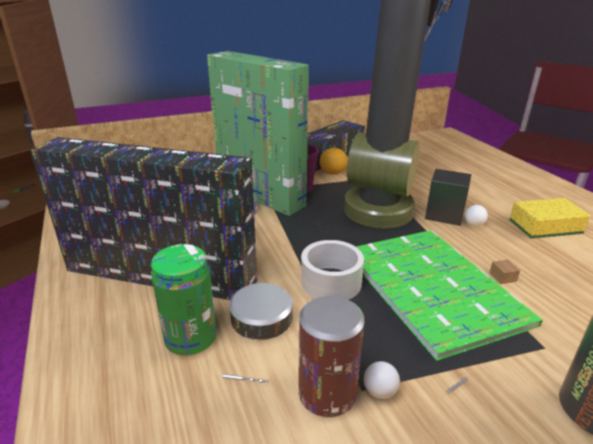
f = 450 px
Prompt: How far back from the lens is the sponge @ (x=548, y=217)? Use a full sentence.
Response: The distance between the camera and the sponge @ (x=548, y=217) comes out to 31.6 in.

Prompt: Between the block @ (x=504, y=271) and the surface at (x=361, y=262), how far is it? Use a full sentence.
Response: The direct distance between the surface at (x=361, y=262) and the block @ (x=504, y=271) works out to 8.8 in.

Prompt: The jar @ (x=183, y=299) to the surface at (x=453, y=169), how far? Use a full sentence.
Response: The real-world distance between the jar @ (x=183, y=299) and the surface at (x=453, y=169) is approximately 30.9 in.

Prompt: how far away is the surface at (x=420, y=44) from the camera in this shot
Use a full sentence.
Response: In this image, the depth of the surface at (x=420, y=44) is roughly 28.9 in.

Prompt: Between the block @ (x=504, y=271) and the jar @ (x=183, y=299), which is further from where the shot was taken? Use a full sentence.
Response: In terms of distance to the camera, between the jar @ (x=183, y=299) and the block @ (x=504, y=271) the larger belongs to the block.

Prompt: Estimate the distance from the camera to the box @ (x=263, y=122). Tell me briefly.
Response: The box @ (x=263, y=122) is at a depth of 32.6 in.

